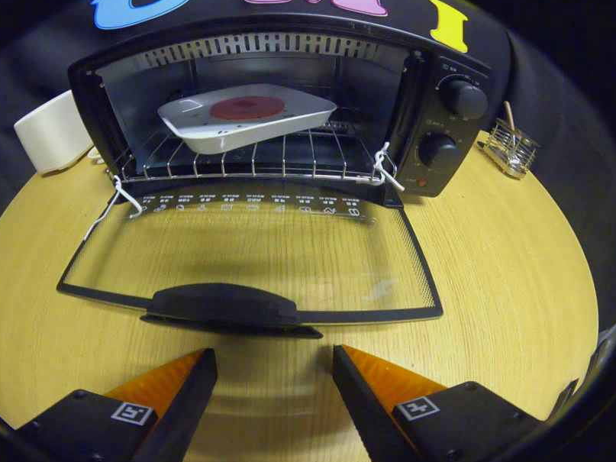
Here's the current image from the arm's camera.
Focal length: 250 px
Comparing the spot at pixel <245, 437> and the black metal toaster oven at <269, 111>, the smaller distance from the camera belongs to the spot at pixel <245, 437>.
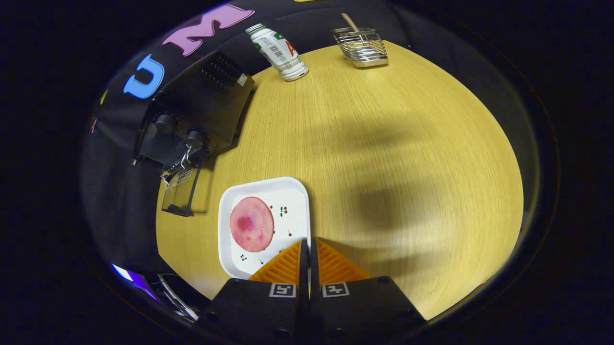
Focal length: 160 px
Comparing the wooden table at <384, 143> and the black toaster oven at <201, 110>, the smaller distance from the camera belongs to the wooden table.
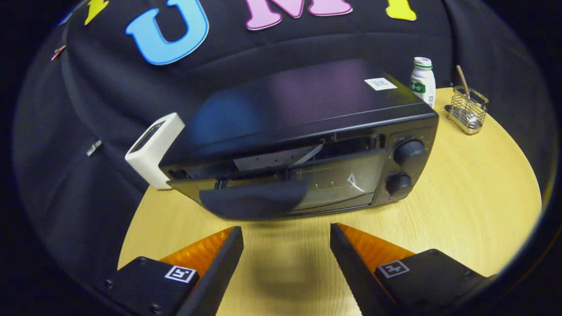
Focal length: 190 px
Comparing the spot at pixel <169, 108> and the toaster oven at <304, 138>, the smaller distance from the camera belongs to the toaster oven at <304, 138>.
